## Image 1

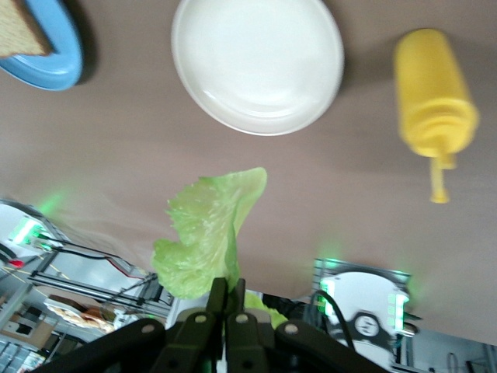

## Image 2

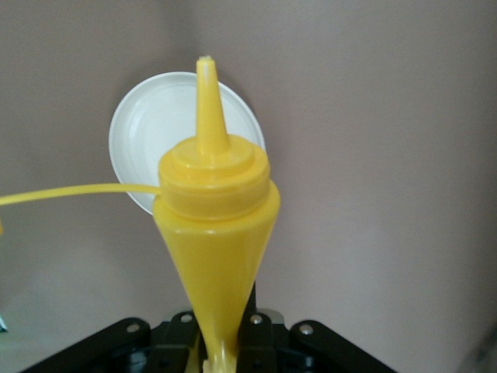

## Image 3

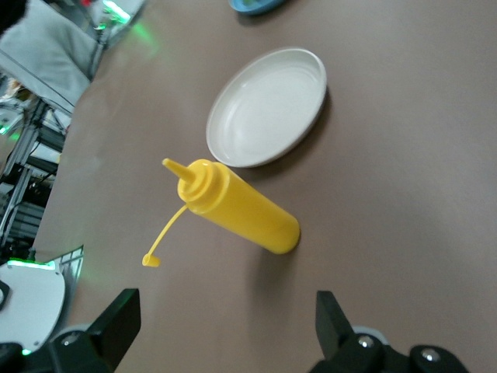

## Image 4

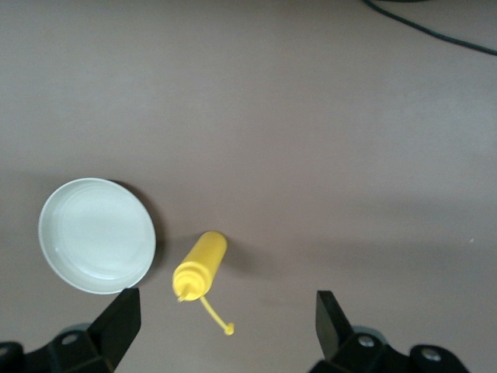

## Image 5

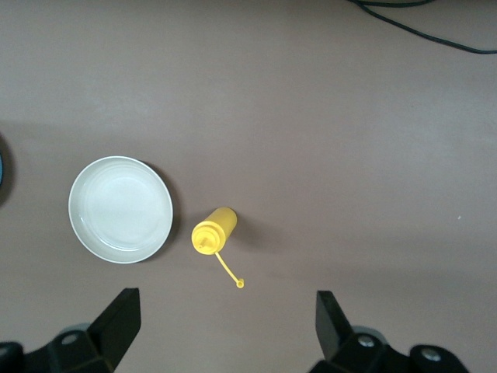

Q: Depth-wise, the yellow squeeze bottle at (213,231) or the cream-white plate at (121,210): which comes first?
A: The yellow squeeze bottle.
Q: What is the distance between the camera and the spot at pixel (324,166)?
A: Approximately 525 millimetres.
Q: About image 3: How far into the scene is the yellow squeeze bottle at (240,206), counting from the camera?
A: Approximately 249 millimetres.
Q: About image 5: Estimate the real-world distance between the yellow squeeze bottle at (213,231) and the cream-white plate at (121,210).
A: Approximately 251 millimetres.
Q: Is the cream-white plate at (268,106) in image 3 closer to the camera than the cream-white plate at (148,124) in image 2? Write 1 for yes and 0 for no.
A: 0
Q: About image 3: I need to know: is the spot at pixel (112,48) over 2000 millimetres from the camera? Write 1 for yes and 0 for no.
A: 0
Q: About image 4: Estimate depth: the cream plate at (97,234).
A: Approximately 508 millimetres.
